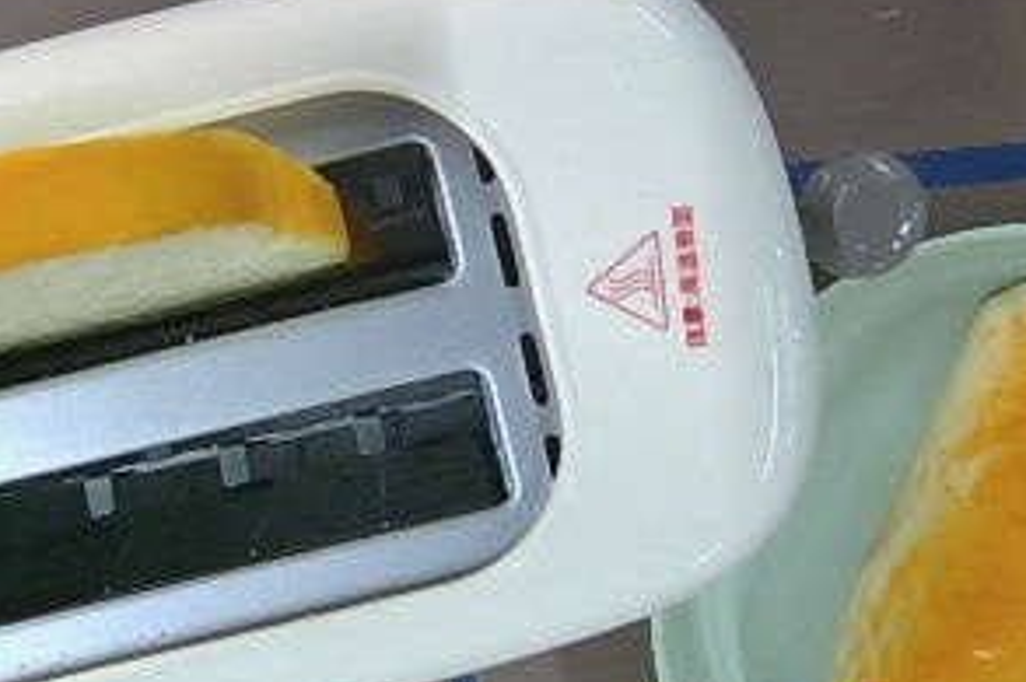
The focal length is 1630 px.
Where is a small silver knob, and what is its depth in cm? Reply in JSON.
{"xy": [859, 208], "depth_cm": 30.7}
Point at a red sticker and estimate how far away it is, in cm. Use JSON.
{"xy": [632, 288], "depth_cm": 28.5}
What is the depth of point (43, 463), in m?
0.29
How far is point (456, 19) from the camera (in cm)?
27.8
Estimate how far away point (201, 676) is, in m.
0.29
